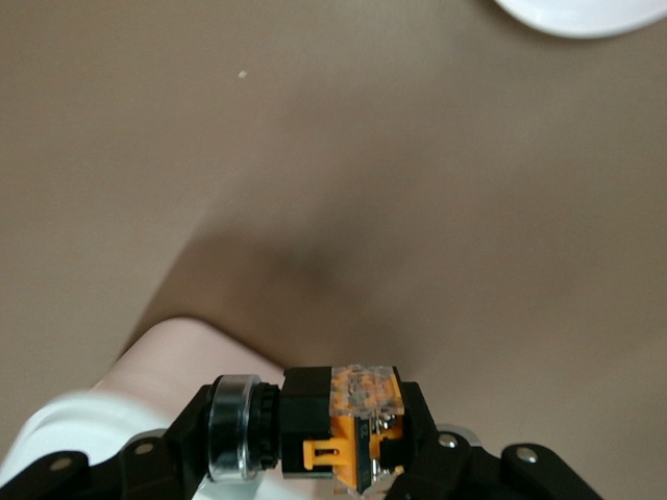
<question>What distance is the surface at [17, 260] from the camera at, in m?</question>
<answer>about 0.39 m</answer>
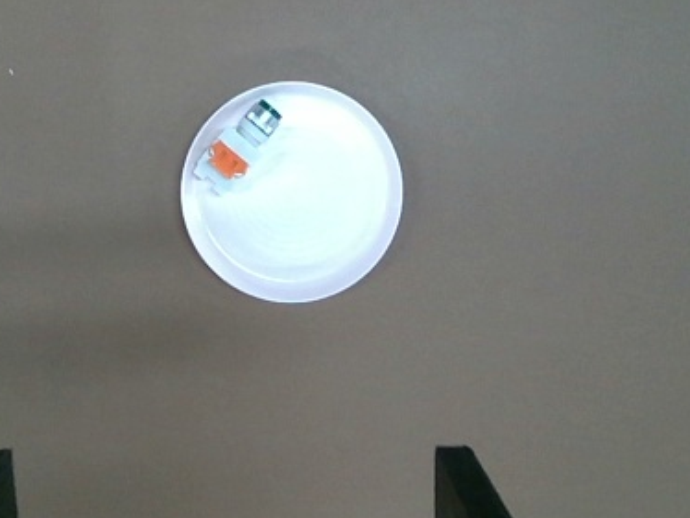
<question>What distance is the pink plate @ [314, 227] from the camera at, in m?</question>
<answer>about 0.61 m</answer>
